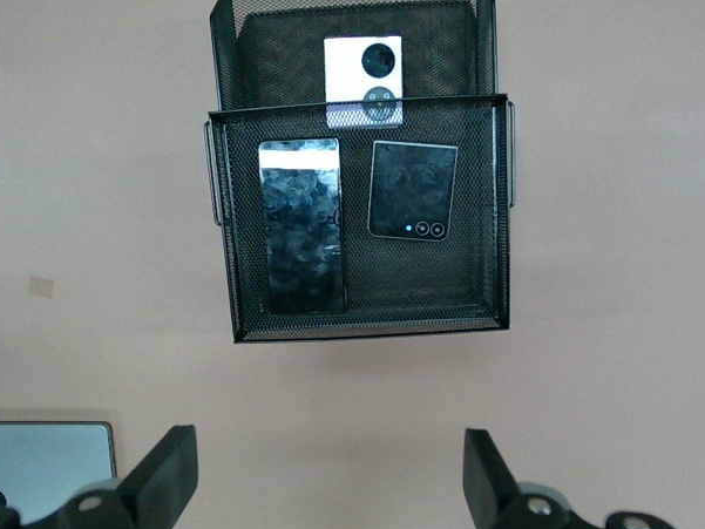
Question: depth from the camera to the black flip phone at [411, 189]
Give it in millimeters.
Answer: about 401 mm

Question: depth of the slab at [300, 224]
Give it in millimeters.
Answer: about 415 mm

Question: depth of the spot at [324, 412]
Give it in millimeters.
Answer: about 576 mm

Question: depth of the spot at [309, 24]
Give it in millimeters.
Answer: about 511 mm

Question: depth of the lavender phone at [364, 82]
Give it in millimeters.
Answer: about 442 mm

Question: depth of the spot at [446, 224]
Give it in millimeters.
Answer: about 405 mm

